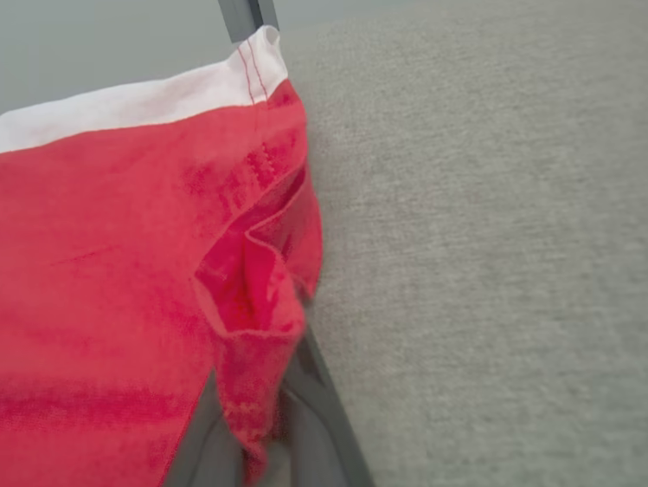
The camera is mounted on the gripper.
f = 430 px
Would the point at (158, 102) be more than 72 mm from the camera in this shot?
Yep.
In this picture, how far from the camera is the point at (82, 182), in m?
Somewhere near 0.14 m.
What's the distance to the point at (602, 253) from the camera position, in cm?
It's 10 cm away.
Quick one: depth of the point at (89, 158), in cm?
It's about 15 cm away.
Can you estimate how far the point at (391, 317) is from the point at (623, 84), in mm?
Best guess: 109 mm.
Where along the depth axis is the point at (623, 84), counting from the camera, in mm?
Around 143 mm.
